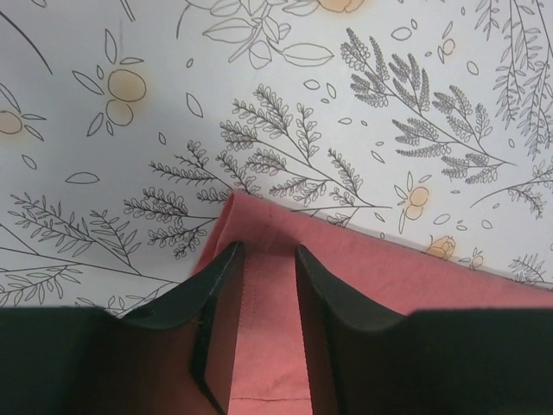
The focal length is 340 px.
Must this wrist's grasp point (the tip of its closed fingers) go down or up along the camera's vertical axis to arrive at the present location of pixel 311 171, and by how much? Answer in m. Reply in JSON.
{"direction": "up", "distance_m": 0.035}

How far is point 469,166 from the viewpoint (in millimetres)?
167

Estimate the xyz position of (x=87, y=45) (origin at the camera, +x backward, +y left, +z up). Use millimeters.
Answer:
(-114, 62, 56)

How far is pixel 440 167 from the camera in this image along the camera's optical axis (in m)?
0.16

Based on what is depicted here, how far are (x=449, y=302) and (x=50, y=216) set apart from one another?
0.673 ft

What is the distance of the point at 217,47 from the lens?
0.12m

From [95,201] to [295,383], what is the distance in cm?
14.2

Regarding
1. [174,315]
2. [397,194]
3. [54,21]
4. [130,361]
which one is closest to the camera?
[130,361]

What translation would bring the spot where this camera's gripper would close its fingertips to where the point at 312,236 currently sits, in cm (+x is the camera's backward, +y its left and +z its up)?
(-0.7, -2.1, 0.6)

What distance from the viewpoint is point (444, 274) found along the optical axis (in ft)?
0.60

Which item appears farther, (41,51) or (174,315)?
(41,51)

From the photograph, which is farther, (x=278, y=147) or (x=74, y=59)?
(x=278, y=147)

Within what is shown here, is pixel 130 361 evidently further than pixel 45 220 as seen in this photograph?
No

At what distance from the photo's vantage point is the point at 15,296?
0.458 ft

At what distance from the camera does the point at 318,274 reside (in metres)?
0.10

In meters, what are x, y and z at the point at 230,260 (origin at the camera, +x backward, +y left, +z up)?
(-0.120, 0.014, -0.018)

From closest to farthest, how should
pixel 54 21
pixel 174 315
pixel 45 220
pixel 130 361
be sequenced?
pixel 130 361, pixel 174 315, pixel 54 21, pixel 45 220

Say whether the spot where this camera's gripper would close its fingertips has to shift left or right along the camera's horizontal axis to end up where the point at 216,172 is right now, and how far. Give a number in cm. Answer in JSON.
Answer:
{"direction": "left", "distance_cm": 2.1}

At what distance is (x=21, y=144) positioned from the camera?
0.12 m

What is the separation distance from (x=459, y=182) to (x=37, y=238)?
0.19 metres

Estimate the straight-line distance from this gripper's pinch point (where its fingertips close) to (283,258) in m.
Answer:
0.01

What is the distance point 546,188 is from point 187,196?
0.19 metres

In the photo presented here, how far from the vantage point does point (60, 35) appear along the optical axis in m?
0.11

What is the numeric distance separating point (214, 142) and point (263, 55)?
0.04 meters

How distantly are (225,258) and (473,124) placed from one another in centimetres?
13.2

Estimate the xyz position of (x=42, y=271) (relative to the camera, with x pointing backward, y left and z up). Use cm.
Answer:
(-13.8, 9.4, -2.5)

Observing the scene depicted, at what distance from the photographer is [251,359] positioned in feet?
0.58
